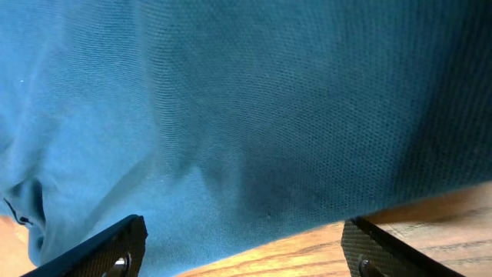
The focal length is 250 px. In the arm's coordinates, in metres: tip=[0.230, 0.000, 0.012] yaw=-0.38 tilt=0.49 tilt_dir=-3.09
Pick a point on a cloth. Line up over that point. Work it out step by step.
Cloth: pixel (248, 120)
Spot straight below the gripper: (265, 189)
Error right in the picture ≈ -0.011 m
Error up in the picture ≈ 0.031 m
Picture right, in the arm's axes = (cos(yaw), sin(yaw)) = (cos(-0.38), sin(-0.38)) = (0.929, -0.371)
Picture up, in the arm's axes = (-sin(yaw), cos(yaw)) = (0.371, 0.929)
Move = error right × picture right + error up × picture up = -0.011 × (0.929, -0.371) + 0.031 × (0.371, 0.929) = (0.001, 0.033) m
Goal = tip + move = (0.230, 0.000) + (0.001, 0.033) = (0.231, 0.033) m
Distance to move = √(0.001² + 0.033²) = 0.033 m
Lined up already (within 0.02 m)? 0.033 ≥ 0.02, so no
